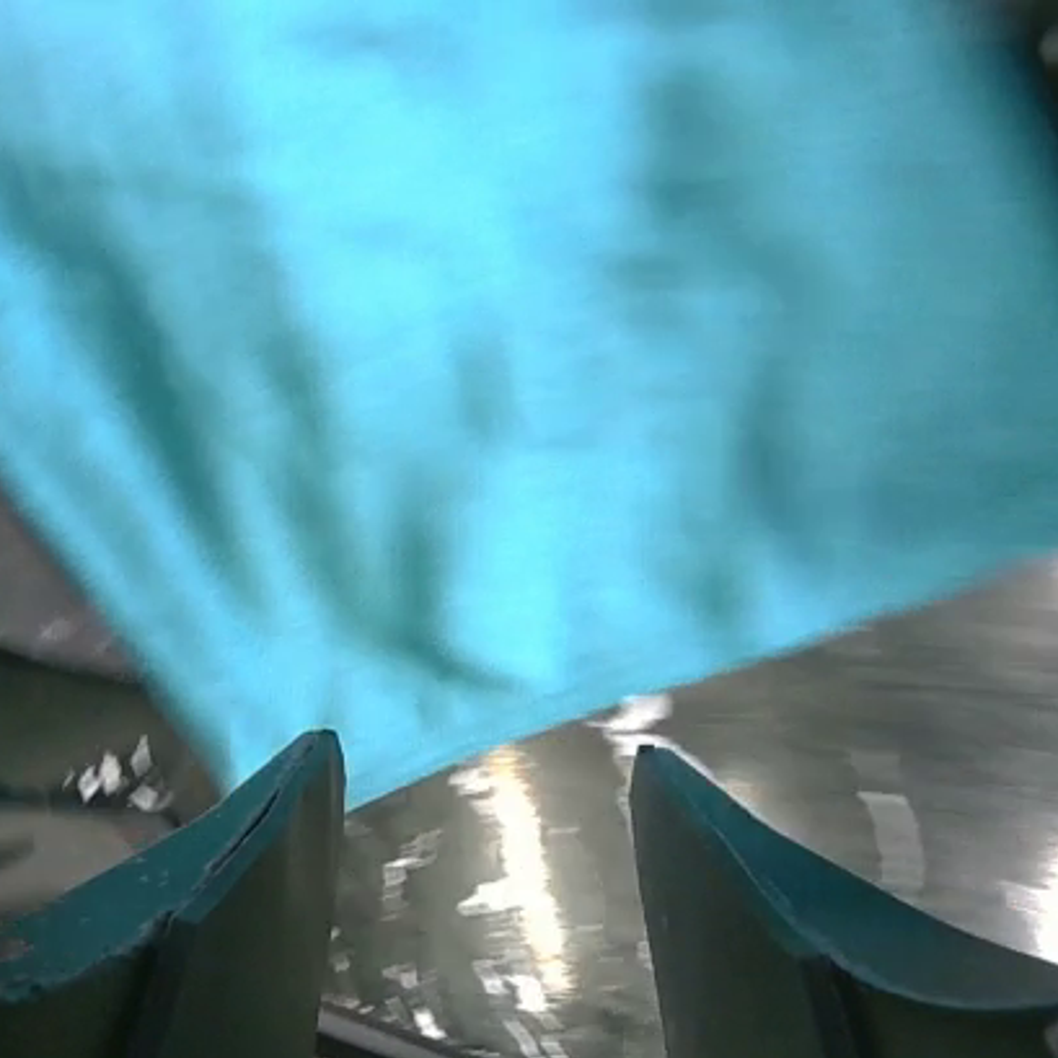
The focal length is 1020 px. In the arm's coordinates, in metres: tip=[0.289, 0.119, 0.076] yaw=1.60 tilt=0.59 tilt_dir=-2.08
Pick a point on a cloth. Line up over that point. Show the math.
Cloth: at (464, 373)
Where the gripper would land: (644, 575)
Offset right in the picture ≈ -0.040 m
Offset up in the picture ≈ 0.033 m
Picture right, in the arm's axes = (cos(yaw), sin(yaw)) = (cos(1.60), sin(1.60)) = (-0.029, 1.000)
Picture up, in the arm's axes = (-sin(yaw), cos(yaw)) = (-1.000, -0.029)
Move = offset right · picture right + offset up · picture up = -0.040 · (-0.029, 1.000) + 0.033 · (-1.000, -0.029) = (-0.032, -0.041) m
New position = tip + move = (0.289, 0.119) + (-0.032, -0.041) = (0.257, 0.078) m
Distance to move = √((-0.032)² + (-0.041)²) = 0.052 m
Lined up before the move (within 0.02 m)? 0.052 ≥ 0.02, so no
